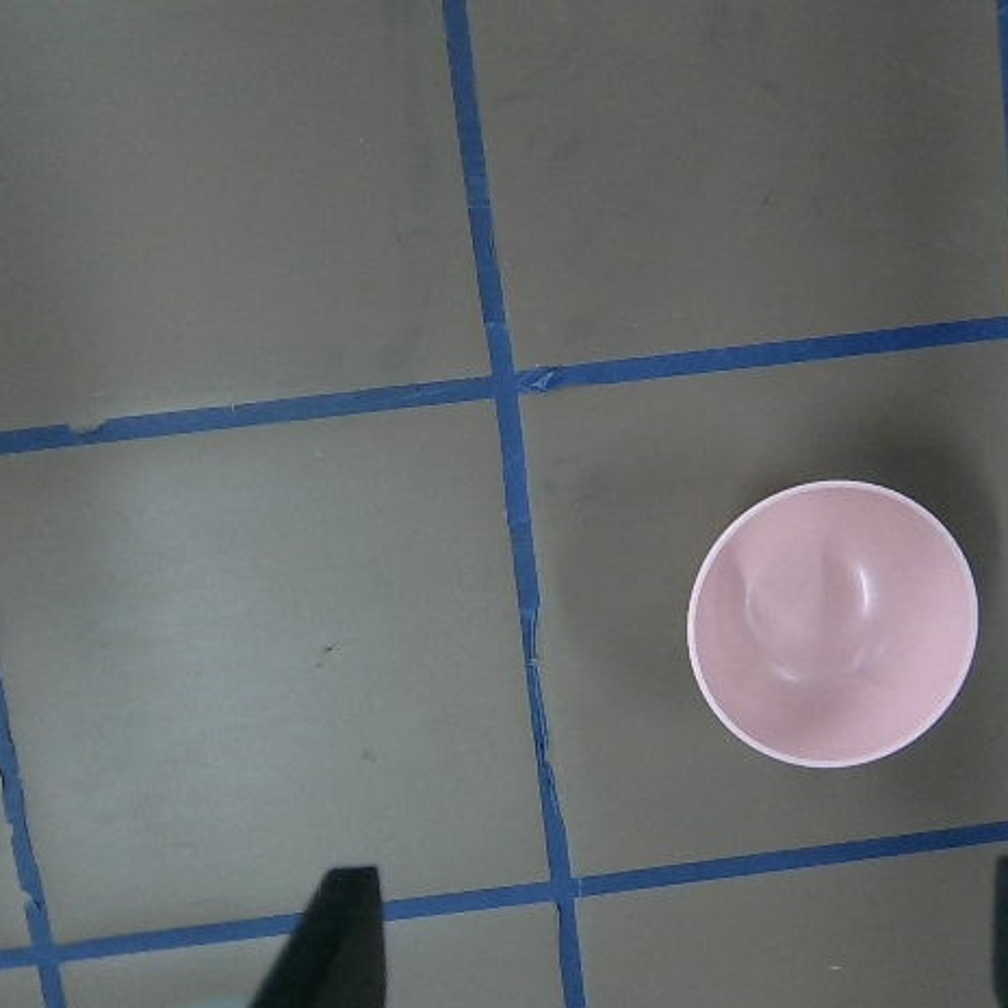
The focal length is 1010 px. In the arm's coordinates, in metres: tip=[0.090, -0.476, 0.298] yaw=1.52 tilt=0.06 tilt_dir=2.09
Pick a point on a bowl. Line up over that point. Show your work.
Bowl: at (831, 601)
Where the gripper would land: (604, 606)
Gap right in the image ≈ 0.103 m
Gap up in the image ≈ 0.000 m
Image right, in the arm's axes = (cos(yaw), sin(yaw)) = (cos(1.52), sin(1.52)) = (0.051, 0.999)
Image up, in the arm's axes = (-sin(yaw), cos(yaw)) = (-0.999, 0.051)
Move = gap right · image right + gap up · image up = 0.103 · (0.051, 0.999) + 0.000 · (-0.999, 0.051) = (0.005, 0.103) m
Goal = tip + move = (0.090, -0.476) + (0.005, 0.103) = (0.095, -0.373) m
Length of the move = √(0.005² + 0.103²) = 0.103 m
Already lined up (within 0.02 m)? 0.103 ≥ 0.02, so no
